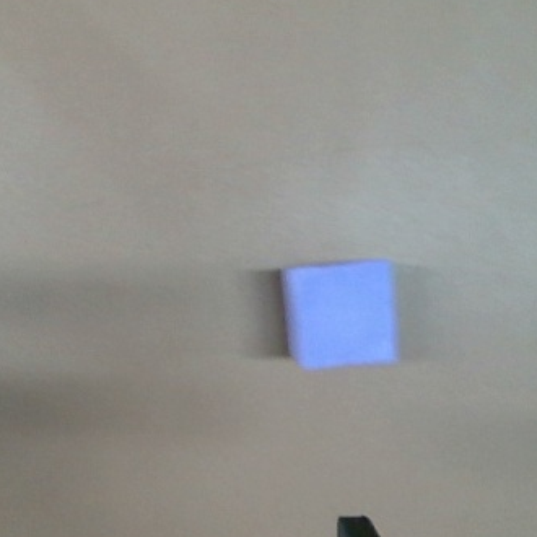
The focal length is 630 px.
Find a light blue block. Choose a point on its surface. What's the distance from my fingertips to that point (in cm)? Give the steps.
Where the fingertips would meet: at (154, 526), depth ~ 16.4 cm
Light blue block: at (342, 319), depth ~ 37.5 cm
Forward = object depth - fingertip depth = 37.5 - 16.4 = 21.1 cm
Right of the fingertips ~ 9.8 cm
Down from the fingertips ~ -4.6 cm
Straight-line distance = sqrt(forward**2 + right**2 + down**2) = sqrt(21.1**2 + 9.8**2 + (-4.6)**2) = 23.7 cm
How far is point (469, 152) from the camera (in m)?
0.421
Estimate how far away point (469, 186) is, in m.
0.423
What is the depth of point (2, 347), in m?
0.453
